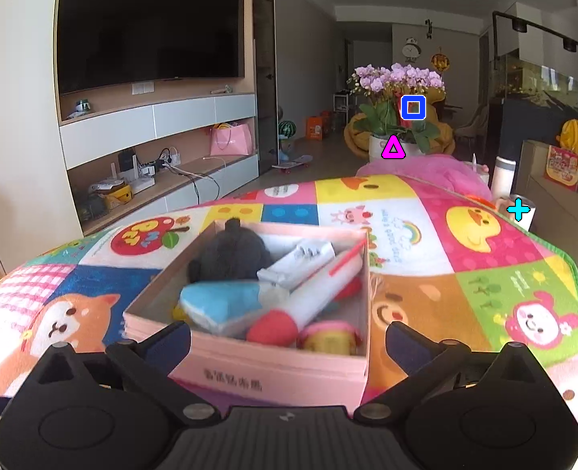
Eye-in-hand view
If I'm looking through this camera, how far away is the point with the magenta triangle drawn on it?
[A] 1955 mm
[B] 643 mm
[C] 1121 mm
[C]
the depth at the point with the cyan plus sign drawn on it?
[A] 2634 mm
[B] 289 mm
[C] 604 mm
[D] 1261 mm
[C]
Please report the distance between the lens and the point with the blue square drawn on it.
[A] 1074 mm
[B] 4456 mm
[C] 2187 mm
[A]
